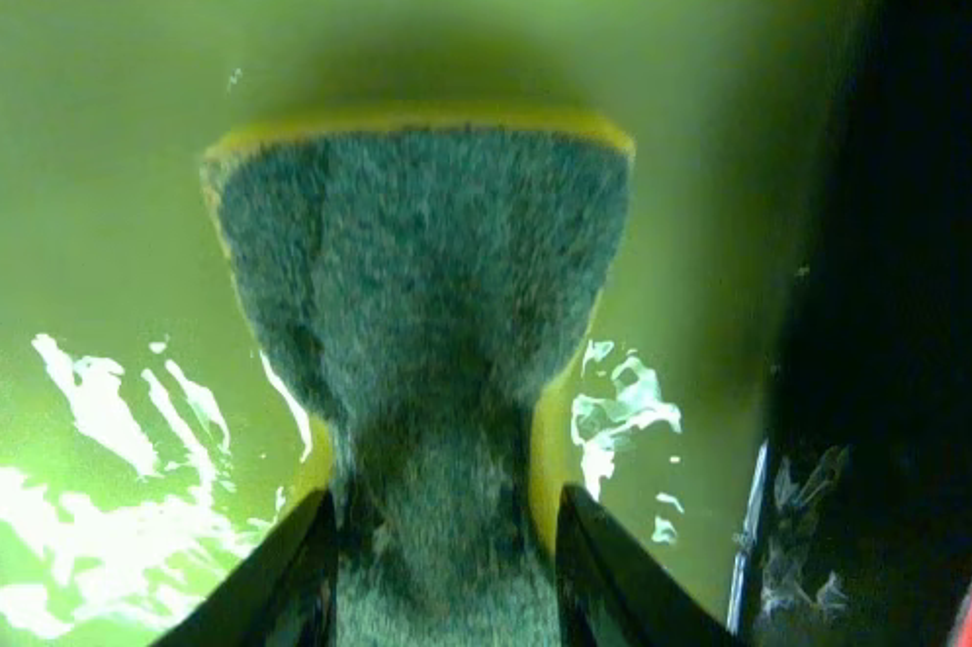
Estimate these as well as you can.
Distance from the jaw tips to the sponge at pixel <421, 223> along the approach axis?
0.7 cm

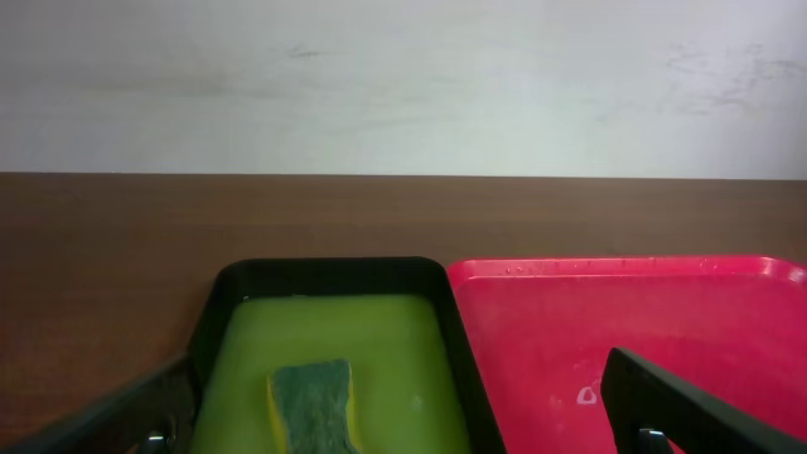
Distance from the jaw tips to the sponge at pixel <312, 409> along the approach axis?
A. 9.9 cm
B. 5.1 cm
A

